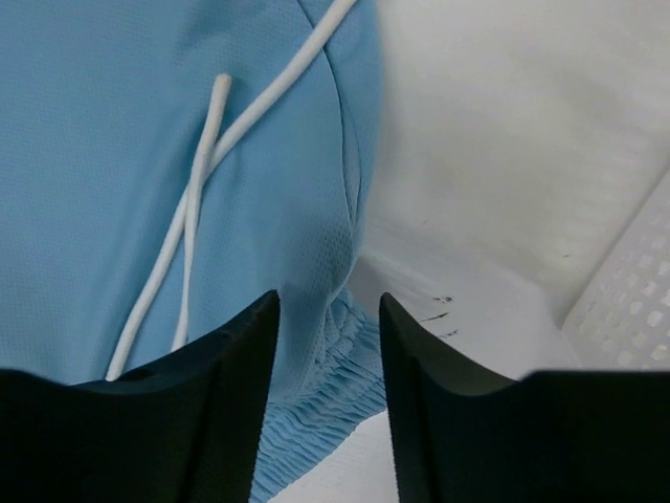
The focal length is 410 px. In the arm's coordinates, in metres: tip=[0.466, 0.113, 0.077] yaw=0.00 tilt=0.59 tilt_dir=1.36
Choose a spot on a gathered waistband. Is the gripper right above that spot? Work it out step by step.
Gathered waistband: pixel (320, 425)
Going straight down, the gripper lands at: (321, 275)
Error right in the picture ≈ -0.001 m
Error up in the picture ≈ -0.078 m
Picture right, in the arm's axes = (cos(yaw), sin(yaw)) = (cos(0.00), sin(0.00)) = (1.000, 0.000)
Picture up, in the arm's axes = (-sin(yaw), cos(yaw)) = (0.000, 1.000)
Move = error right × picture right + error up × picture up = -0.001 × (1.000, 0.000) + (-0.078) × (0.000, 1.000) = (-0.001, -0.078) m
Target = tip + move = (0.466, 0.113) + (-0.001, -0.078) = (0.465, 0.035) m
Length of the move = √((-0.001)² + (-0.078)²) = 0.078 m
Lined up (within 0.02 m)? 0.078 ≥ 0.02, so no
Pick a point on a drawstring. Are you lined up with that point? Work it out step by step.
Drawstring: pixel (251, 115)
Going straight down, the gripper lands at: (321, 275)
Error right in the picture ≈ -0.026 m
Error up in the picture ≈ 0.065 m
Picture right, in the arm's axes = (cos(yaw), sin(yaw)) = (cos(0.00), sin(0.00)) = (1.000, 0.000)
Picture up, in the arm's axes = (-sin(yaw), cos(yaw)) = (0.000, 1.000)
Move = error right × picture right + error up × picture up = -0.026 × (1.000, 0.000) + 0.065 × (0.000, 1.000) = (-0.026, 0.065) m
Target = tip + move = (0.466, 0.113) + (-0.026, 0.065) = (0.440, 0.178) m
Length of the move = √((-0.026)² + 0.065²) = 0.070 m
Lined up (within 0.02 m)? 0.070 ≥ 0.02, so no
